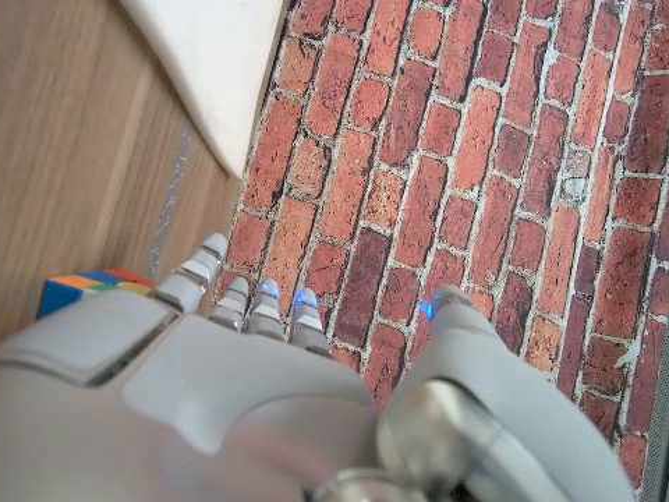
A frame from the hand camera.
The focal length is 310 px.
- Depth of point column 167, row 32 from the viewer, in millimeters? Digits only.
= 164
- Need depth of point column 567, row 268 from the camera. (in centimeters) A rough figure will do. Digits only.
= 62
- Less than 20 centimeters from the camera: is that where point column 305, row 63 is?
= no
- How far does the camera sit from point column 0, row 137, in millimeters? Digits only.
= 96
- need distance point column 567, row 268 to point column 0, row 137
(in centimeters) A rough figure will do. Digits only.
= 75
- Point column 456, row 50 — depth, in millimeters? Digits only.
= 606
